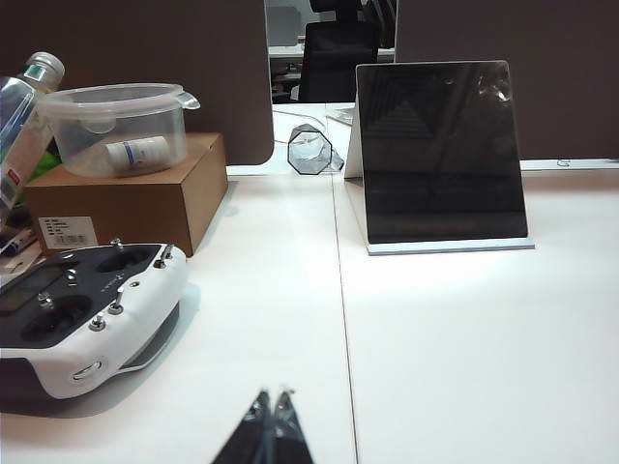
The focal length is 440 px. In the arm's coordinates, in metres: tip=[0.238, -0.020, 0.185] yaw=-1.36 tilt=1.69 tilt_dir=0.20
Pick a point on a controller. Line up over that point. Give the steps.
Controller: at (78, 309)
Where the gripper would land: below the image
Offset right in the image ≈ -0.168 m
Offset up in the image ≈ 0.206 m
Image right, in the arm's axes = (cos(yaw), sin(yaw)) = (cos(-1.36), sin(-1.36)) = (0.209, -0.978)
Image up, in the arm's axes = (-sin(yaw), cos(yaw)) = (0.978, 0.209)
Move = offset right * image right + offset up * image up = -0.168 * (0.209, -0.978) + 0.206 * (0.978, 0.209) = (0.166, 0.207) m
Goal = tip + move = (0.238, -0.020) + (0.166, 0.207) = (0.404, 0.187) m
Length of the move = sqrt(0.166^2 + 0.207^2) = 0.265 m
Lined up before the move (within 0.02 m)? 0.265 >= 0.02, so no
